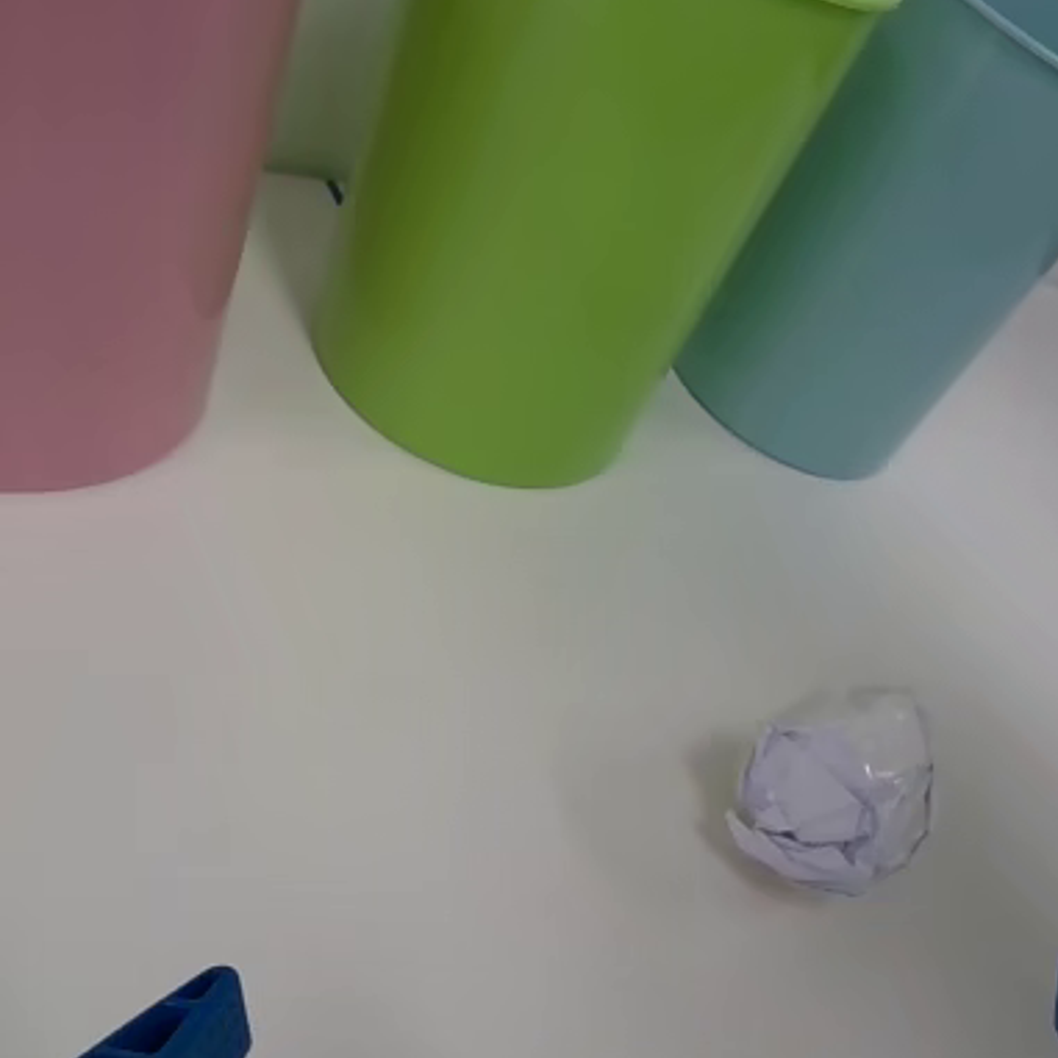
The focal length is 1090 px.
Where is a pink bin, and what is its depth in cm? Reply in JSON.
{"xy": [126, 123], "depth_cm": 28.5}
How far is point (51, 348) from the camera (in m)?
0.33
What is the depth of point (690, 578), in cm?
49.6
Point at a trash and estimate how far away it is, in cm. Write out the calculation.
Position in the image: (828, 792)
Edge pixels: (815, 886), (851, 692)
Span in pixels = √((851 - 815)² + (886 - 692)²) = 197 px
Actual span ≈ 6.9 cm
Distance from the camera = focal length × actual span / span in pixels = 1090 × 6.9 / 197 = 38.2 cm
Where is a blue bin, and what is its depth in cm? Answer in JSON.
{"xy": [901, 206], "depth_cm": 47.9}
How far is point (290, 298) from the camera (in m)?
0.49
